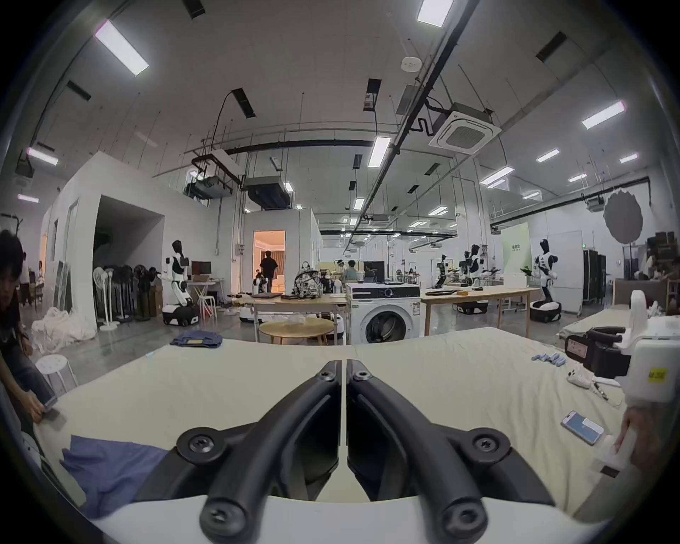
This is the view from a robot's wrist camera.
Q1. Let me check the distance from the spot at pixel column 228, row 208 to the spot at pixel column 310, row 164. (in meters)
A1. 3.599

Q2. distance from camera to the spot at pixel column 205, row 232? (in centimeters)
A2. 515.9

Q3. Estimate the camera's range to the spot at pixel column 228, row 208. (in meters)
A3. 5.538

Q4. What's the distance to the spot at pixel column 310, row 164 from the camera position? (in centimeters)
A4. 710.9

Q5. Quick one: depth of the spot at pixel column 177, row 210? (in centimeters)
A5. 389.5

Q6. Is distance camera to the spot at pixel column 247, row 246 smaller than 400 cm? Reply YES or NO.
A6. NO

